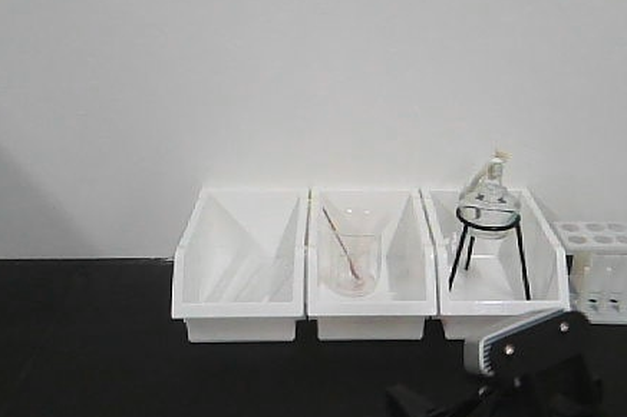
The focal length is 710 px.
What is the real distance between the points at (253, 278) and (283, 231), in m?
0.082
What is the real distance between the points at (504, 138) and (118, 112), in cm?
53.2
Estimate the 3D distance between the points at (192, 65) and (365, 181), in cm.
28.6
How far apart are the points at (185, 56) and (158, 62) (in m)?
0.039
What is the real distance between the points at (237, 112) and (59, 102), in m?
0.243
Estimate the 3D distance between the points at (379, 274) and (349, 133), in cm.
20.2
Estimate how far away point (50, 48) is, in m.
0.933
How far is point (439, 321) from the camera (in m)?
0.855
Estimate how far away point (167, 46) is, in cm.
93.1
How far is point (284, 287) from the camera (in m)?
0.983
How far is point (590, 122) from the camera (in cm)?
98.3
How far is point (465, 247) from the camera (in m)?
1.017
